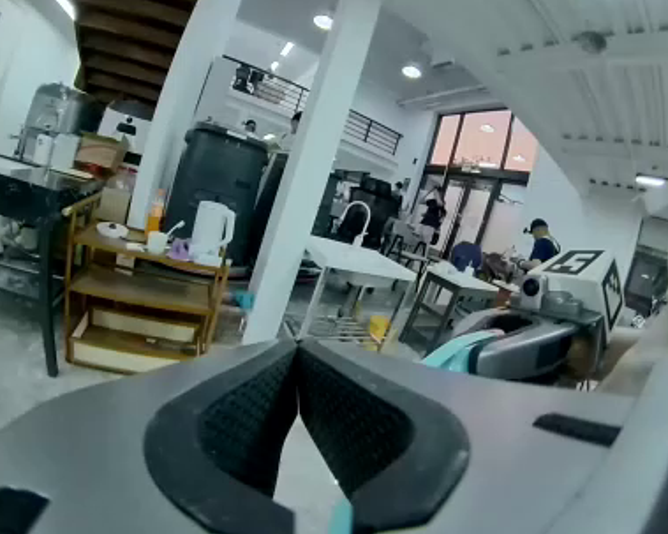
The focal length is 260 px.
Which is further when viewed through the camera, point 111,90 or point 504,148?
point 504,148

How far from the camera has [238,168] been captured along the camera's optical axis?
157.2 cm

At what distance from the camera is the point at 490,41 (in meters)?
1.676

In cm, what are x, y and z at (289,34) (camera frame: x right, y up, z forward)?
(-96.5, 605.5, 524.8)

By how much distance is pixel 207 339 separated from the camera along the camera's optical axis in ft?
4.210

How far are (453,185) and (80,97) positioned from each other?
814.8 cm

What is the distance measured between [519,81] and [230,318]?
129.74 inches

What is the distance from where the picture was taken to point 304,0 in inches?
154.30

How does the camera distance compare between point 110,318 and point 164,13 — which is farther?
point 164,13

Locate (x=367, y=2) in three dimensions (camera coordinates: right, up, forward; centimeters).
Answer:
(28.3, 161.1, 117.0)

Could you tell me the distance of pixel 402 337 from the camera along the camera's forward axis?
8.440 ft

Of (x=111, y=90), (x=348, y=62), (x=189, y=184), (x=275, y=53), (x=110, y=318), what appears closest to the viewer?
(x=110, y=318)

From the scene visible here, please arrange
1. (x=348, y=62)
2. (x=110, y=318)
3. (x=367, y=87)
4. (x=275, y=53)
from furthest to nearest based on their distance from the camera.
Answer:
(x=367, y=87) → (x=275, y=53) → (x=348, y=62) → (x=110, y=318)

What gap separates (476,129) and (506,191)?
205.4 centimetres

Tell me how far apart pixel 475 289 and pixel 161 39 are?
368.9cm

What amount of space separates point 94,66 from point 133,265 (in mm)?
2585

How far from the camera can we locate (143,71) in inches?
75.33

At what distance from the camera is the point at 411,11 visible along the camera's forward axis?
1382mm

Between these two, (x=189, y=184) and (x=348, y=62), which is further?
(x=189, y=184)

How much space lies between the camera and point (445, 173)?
7296 millimetres

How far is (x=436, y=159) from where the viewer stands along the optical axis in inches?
302.17

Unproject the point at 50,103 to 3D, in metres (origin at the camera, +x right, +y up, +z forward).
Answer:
(-2.273, 1.230, 1.134)

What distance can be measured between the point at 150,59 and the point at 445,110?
8150mm
